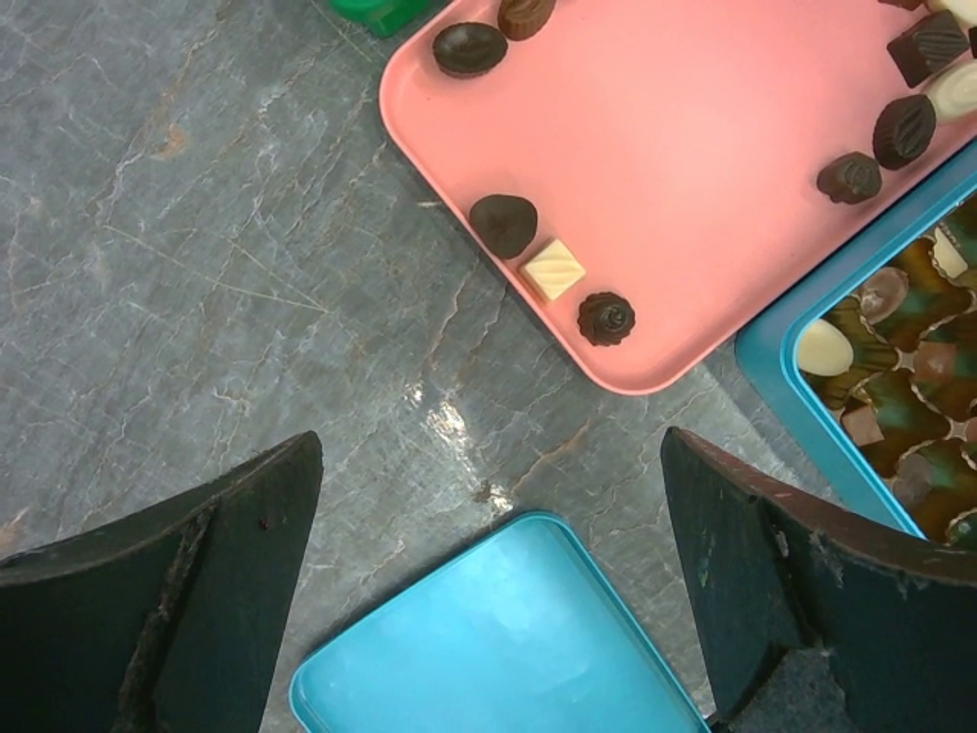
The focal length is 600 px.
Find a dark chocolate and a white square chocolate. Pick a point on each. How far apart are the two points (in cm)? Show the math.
Dark chocolate: pixel (907, 122), depth ~ 29.9 cm
White square chocolate: pixel (554, 268), depth ~ 30.3 cm
Offset across the image ~ 19.3 cm
Depth offset = 30.3 - 29.9 = 0.4 cm
Straight-line distance = sqrt(offset across the image**2 + depth offset**2) = sqrt(19.3**2 + 0.4**2) = 19.3 cm
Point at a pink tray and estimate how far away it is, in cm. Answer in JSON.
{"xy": [666, 133], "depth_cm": 31.3}
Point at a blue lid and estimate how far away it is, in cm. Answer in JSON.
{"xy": [513, 640], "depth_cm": 33.6}
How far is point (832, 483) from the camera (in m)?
0.33
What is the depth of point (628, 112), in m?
0.31
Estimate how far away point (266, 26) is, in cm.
30.9
